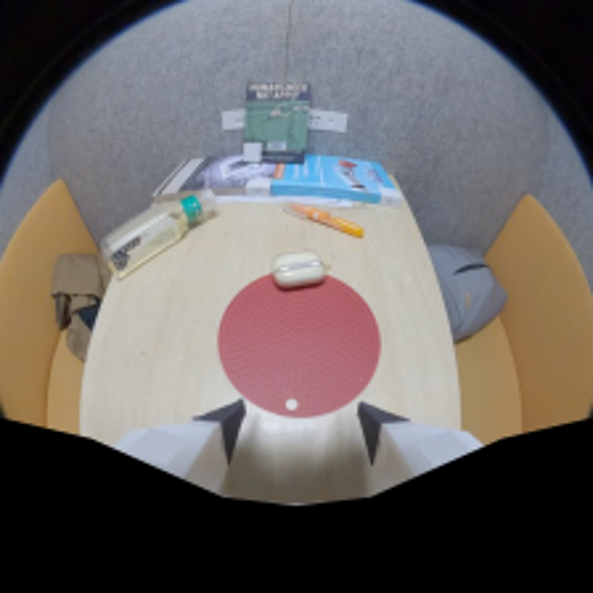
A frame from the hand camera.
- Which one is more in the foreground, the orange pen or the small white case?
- The small white case.
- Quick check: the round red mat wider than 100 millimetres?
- Yep.
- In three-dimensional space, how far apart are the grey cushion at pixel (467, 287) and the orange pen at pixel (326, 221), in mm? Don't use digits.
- Four hundred five millimetres.
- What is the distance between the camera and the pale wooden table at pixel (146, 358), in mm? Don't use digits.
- Two hundred fifteen millimetres.
